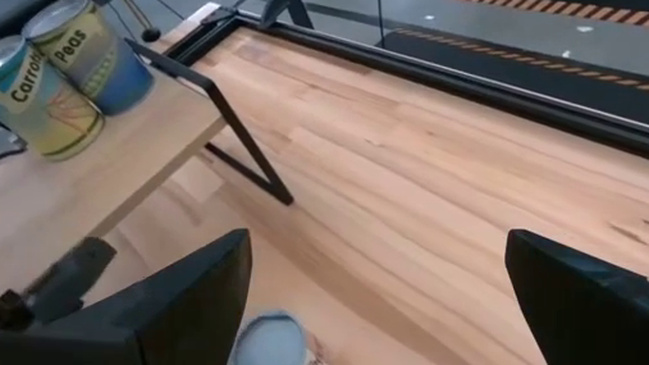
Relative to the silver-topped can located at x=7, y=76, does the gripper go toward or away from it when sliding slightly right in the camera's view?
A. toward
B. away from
B.
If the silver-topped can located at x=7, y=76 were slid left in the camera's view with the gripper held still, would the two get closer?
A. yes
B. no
B.
